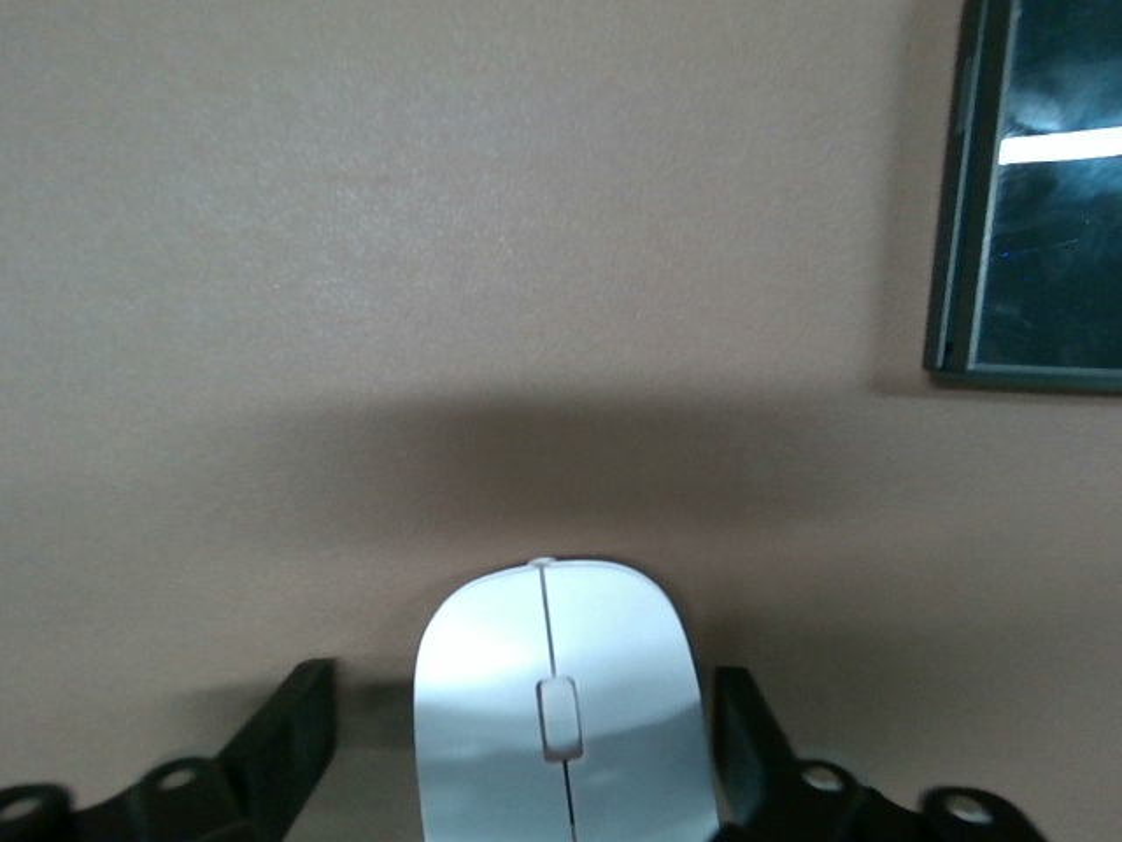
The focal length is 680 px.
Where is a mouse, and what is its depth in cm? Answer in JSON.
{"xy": [558, 720], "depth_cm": 13.5}
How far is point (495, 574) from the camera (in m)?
0.143
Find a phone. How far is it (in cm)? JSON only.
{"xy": [1026, 290], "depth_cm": 13.4}
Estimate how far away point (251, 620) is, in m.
0.142
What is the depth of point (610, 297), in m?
0.138
